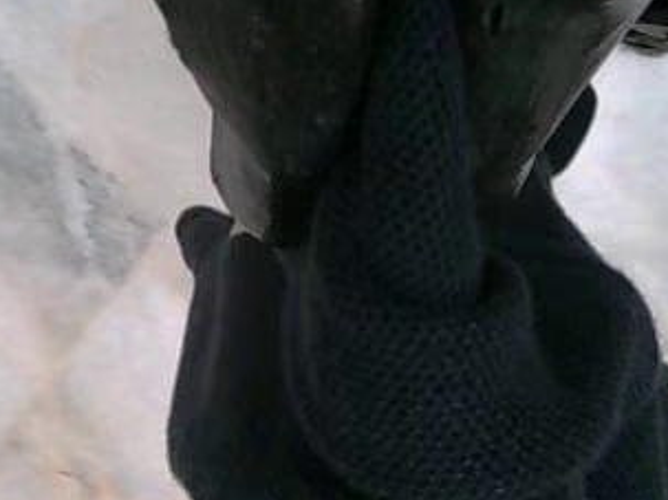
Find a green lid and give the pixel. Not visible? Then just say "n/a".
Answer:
n/a
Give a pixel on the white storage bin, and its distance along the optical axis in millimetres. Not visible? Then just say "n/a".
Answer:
n/a
